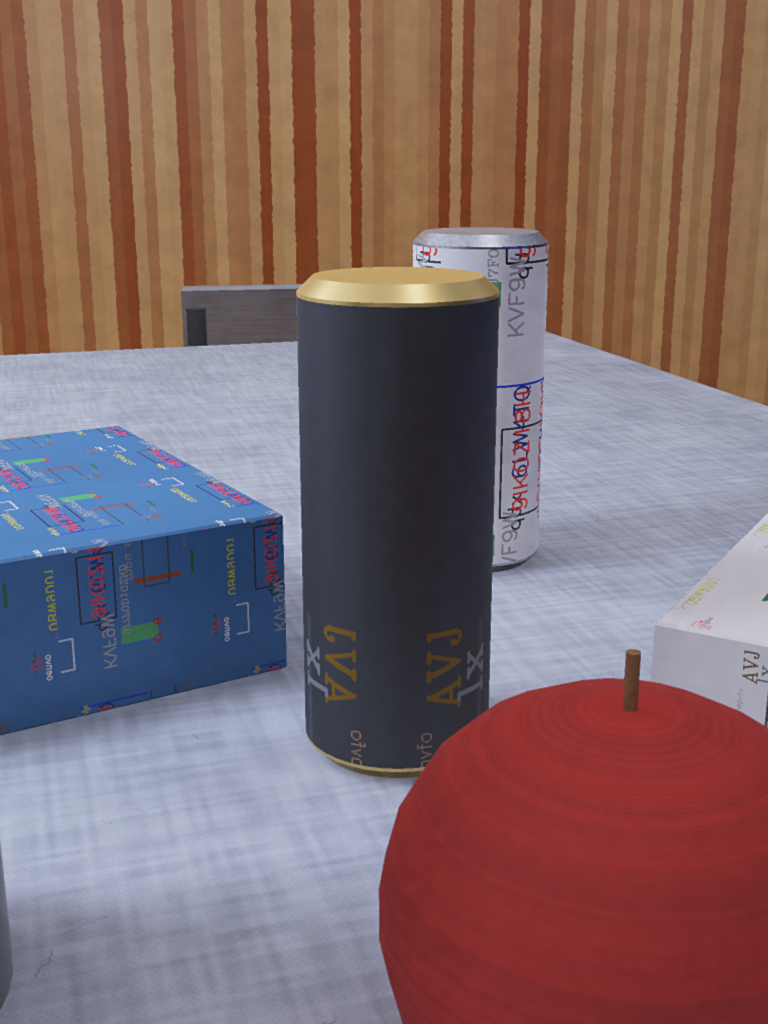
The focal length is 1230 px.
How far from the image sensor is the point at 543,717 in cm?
20.5

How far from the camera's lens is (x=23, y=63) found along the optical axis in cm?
319.9

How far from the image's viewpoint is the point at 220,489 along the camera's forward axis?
0.421 meters

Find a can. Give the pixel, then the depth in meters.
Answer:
(396, 509), 0.312 meters

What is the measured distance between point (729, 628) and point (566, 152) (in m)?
3.370

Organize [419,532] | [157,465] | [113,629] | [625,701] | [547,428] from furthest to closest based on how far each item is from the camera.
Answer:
[547,428], [157,465], [113,629], [419,532], [625,701]

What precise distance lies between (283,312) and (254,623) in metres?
1.426

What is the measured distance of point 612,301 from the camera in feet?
11.938

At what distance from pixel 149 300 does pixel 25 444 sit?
303.2cm

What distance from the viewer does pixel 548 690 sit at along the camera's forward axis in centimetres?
21.7

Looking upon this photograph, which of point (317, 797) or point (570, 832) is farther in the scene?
point (317, 797)

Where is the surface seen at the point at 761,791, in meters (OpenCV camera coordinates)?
(0.058, 0.043, 0.190)

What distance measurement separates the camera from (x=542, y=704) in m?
0.210

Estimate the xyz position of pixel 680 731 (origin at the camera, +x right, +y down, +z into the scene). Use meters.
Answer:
(0.048, 0.035, 0.198)

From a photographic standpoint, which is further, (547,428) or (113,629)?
(547,428)

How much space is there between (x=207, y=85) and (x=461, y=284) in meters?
3.209

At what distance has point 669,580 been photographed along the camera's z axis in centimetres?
49.1

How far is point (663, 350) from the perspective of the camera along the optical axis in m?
3.708
